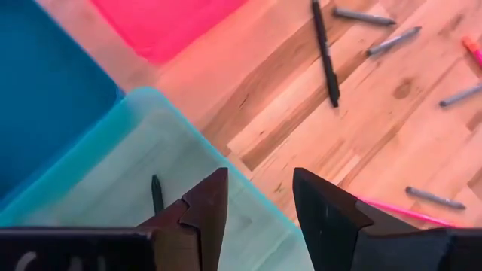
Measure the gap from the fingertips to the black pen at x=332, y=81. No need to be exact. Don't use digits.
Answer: two hundred thirty-eight millimetres
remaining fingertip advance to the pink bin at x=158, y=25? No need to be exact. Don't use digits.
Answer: two hundred fifteen millimetres
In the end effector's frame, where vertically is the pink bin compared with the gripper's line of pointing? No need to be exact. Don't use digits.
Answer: eighty-two millimetres up
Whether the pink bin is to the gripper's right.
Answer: no
